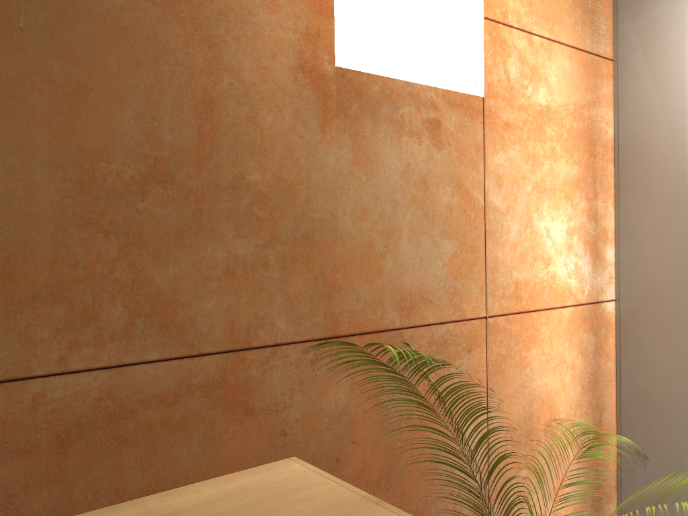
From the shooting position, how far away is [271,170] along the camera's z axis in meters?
1.45

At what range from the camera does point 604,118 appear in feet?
7.78

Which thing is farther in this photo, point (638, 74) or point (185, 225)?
point (638, 74)

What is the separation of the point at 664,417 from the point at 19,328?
7.31 feet

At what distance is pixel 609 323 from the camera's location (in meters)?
2.40

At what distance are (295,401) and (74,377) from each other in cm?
53

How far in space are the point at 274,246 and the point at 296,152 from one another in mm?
245

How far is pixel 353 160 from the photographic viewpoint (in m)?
1.61

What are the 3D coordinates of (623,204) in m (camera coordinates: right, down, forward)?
(1.12, -0.21, 2.39)

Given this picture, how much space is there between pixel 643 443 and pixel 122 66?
228 centimetres

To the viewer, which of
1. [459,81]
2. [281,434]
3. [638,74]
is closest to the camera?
[281,434]

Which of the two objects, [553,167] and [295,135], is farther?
[553,167]

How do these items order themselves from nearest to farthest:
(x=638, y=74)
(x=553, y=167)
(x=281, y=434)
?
(x=281, y=434), (x=553, y=167), (x=638, y=74)

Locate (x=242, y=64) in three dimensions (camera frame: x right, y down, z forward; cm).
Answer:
(-24, -45, 140)

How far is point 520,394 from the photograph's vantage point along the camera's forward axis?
2.05 m

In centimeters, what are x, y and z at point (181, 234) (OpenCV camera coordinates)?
(-36, -5, 131)

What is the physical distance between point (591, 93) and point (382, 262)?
125 cm

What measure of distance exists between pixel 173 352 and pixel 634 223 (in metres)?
1.88

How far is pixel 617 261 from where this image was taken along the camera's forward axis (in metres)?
2.42

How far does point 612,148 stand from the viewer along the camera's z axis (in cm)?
241

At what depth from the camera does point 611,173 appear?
7.89ft

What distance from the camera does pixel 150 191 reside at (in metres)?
1.27

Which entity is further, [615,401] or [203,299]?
[615,401]
